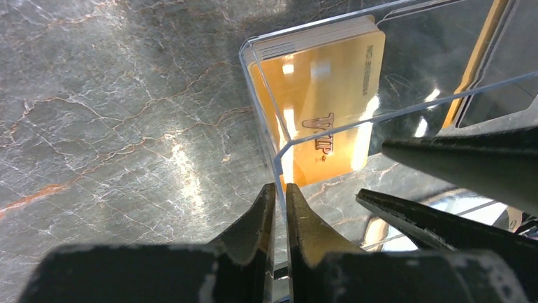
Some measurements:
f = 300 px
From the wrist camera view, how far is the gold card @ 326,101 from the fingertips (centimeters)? 4.7
